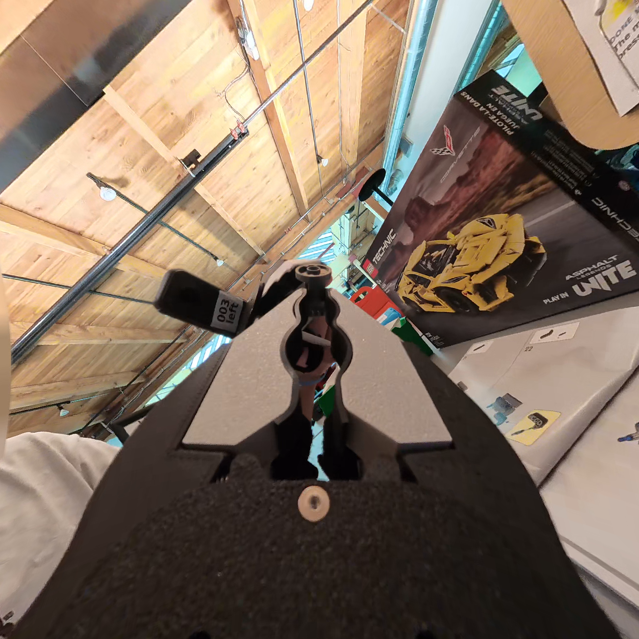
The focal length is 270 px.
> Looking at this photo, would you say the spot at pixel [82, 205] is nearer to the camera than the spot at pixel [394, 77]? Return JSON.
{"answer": true}
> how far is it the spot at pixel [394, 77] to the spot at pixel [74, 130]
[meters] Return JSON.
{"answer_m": 4.81}
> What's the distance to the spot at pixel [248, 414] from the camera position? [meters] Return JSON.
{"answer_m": 0.07}
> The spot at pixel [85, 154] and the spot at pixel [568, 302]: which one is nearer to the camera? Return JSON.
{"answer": "spot at pixel [568, 302]"}
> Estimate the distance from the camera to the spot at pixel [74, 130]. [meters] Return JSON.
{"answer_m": 2.07}
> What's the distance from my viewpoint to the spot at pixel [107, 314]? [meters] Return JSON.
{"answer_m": 3.86}
